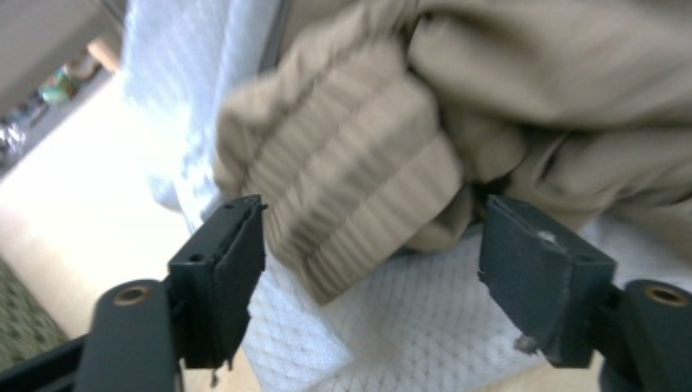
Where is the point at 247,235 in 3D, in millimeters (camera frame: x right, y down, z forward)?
(-22, 9, 82)

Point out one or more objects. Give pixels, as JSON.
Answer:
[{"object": "tan garment", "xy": [493, 101]}]

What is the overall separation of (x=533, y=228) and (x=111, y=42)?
1.935 metres

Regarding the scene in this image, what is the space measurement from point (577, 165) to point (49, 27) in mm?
1749

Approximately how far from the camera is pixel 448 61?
10.7cm

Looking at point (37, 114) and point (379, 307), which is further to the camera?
point (37, 114)

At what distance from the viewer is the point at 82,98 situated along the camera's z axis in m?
2.016

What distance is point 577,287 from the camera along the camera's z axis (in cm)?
6.5

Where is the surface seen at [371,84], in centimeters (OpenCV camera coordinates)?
(0.8, -3.4, 11.0)

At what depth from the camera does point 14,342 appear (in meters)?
0.180

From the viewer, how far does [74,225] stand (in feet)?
0.919

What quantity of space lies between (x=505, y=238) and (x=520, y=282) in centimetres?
1.1

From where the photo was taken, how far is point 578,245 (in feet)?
0.228

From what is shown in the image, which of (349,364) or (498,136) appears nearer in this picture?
(498,136)

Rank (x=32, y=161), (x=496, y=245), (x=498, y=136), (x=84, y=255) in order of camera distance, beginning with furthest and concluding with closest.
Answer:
(x=32, y=161), (x=84, y=255), (x=498, y=136), (x=496, y=245)

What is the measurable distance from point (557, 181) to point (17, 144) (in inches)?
99.95

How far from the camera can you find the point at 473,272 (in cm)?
17.7

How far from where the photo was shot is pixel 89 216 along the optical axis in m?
0.280
